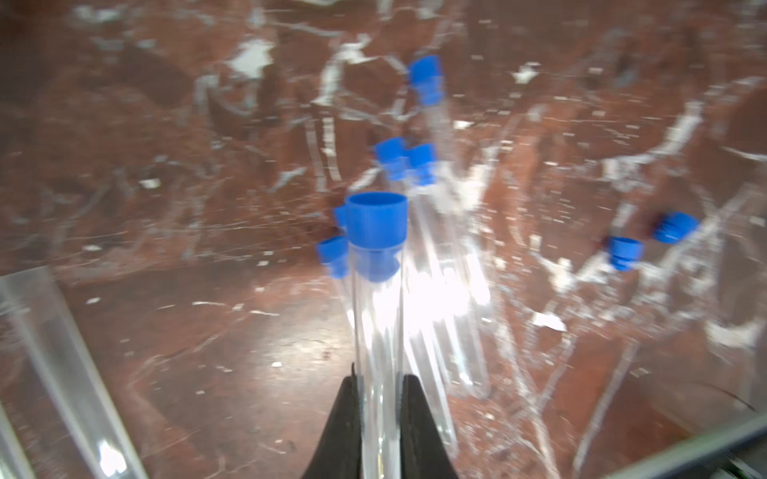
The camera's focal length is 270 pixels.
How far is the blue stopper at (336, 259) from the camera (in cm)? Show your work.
Physical size ≈ 2.2 cm
Edge pixels: (330, 238), (342, 277)
Apparent size = √((342 − 330)² + (277 − 238)²) = 41 px
Depth = focal length × physical size ÷ apparent size = 270 × 2.2 ÷ 41 = 14.5 cm
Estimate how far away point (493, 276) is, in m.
0.181
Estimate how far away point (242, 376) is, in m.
0.158
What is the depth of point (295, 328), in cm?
16.0
